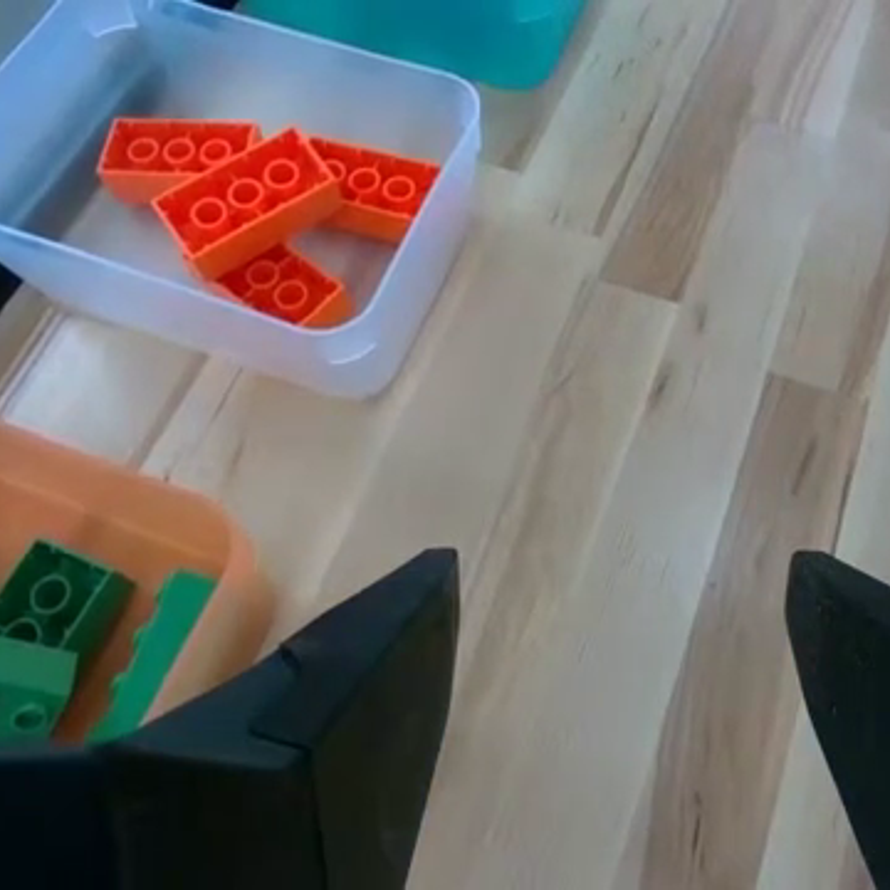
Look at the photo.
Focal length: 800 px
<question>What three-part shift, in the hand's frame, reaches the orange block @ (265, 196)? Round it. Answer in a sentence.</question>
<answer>The move is 13 cm to the left, 4 cm up and 24 cm forward.</answer>
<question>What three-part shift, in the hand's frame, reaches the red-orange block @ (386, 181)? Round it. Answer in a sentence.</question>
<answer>The move is 9 cm to the left, 5 cm up and 26 cm forward.</answer>
